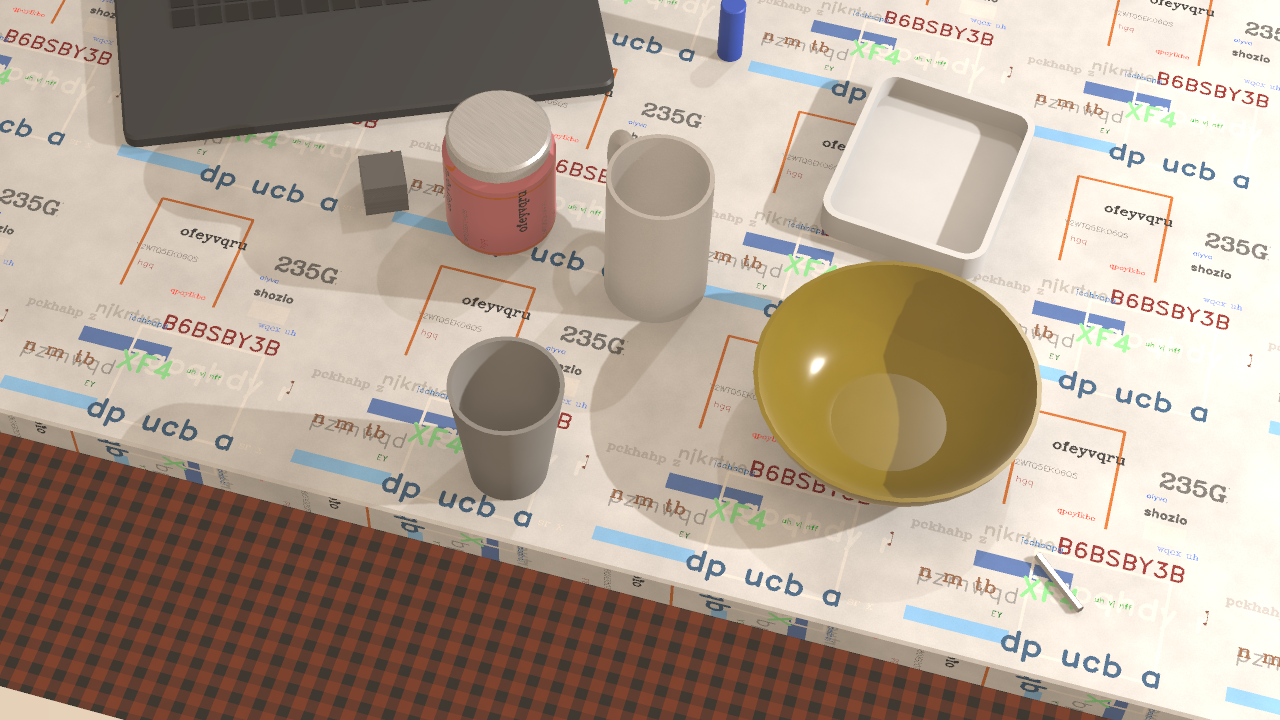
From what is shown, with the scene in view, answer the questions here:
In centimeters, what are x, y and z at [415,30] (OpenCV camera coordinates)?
(-16.0, -23.4, 177.0)

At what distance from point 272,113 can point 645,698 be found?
0.747 m

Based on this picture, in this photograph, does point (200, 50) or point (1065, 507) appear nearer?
point (1065, 507)

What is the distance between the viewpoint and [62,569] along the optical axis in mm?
2297

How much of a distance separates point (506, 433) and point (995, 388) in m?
0.330

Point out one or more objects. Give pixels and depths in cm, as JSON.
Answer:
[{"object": "mug", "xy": [650, 247], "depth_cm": 158.0}]

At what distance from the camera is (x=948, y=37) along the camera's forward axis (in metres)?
1.795

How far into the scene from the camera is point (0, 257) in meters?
1.666

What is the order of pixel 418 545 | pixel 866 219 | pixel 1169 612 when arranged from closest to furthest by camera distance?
pixel 1169 612 → pixel 866 219 → pixel 418 545

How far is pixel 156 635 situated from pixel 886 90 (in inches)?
35.84

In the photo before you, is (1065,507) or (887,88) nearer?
(1065,507)

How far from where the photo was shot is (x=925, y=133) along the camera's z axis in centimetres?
174.1

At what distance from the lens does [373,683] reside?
224.0 centimetres

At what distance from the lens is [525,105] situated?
64.10 inches

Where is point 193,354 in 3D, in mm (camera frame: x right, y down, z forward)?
(-292, -4, 1626)

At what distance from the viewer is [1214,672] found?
1515mm

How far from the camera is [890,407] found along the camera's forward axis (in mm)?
1612

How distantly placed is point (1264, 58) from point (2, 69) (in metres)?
0.900
